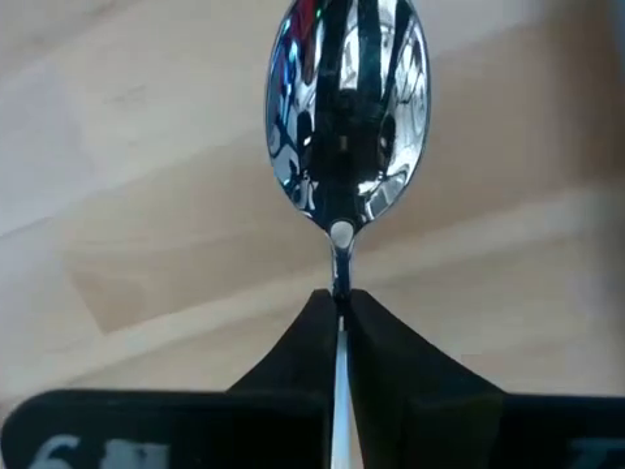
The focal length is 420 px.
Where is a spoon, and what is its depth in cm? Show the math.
Position in the image: (348, 89)
Endpoints: (268, 151), (422, 151)
Span in the image = 422 - 268 = 154 px
Real span ≈ 3.5 cm
Distance from the camera = focal length · real span / span in the image = 420 · 3.5 / 154 = 9.5 cm
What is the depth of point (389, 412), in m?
0.07
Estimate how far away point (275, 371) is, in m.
0.06
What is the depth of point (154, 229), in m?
0.14
